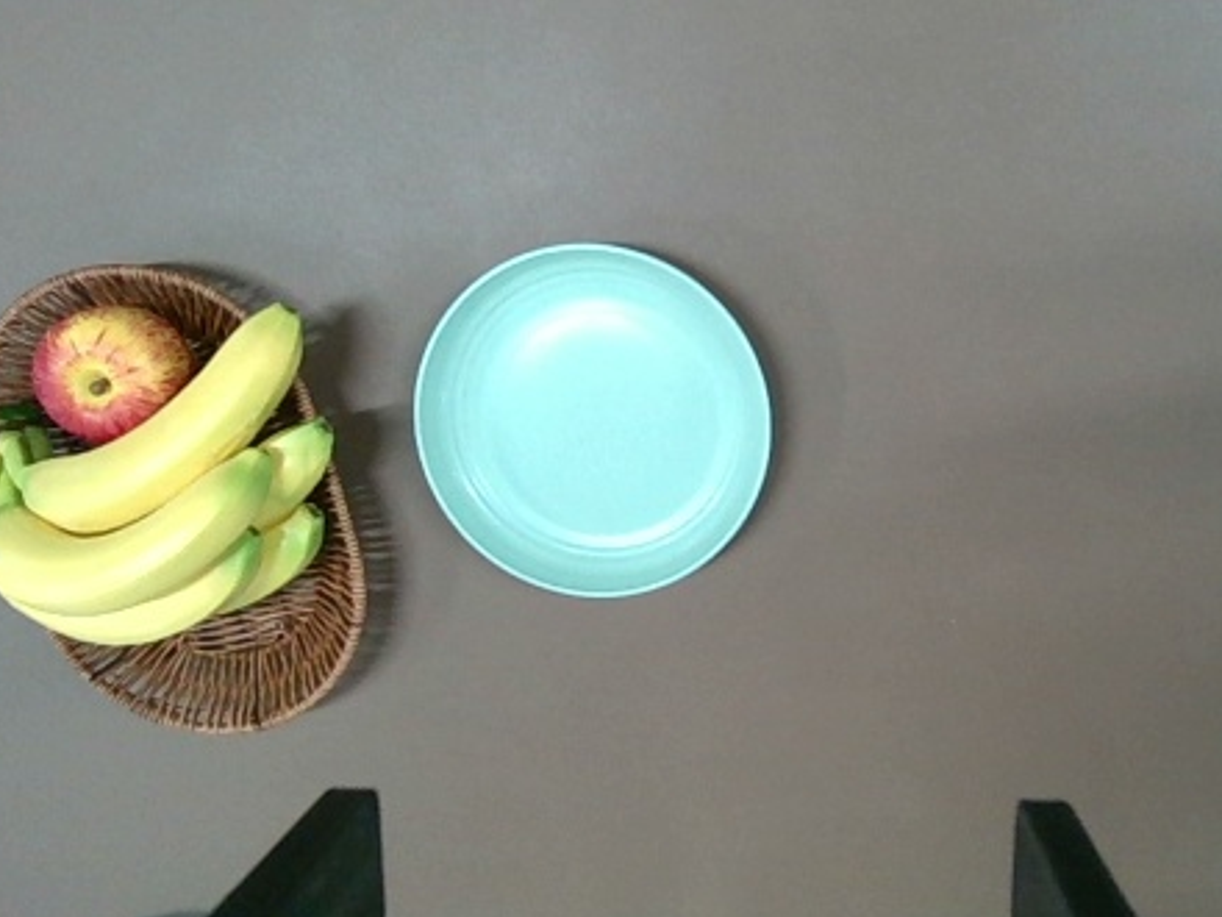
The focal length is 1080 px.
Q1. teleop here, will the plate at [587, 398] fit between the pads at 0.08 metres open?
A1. No

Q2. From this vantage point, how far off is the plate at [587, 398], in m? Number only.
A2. 0.611

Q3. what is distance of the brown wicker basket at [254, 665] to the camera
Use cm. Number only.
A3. 65.6

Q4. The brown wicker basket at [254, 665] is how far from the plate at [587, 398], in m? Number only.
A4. 0.270

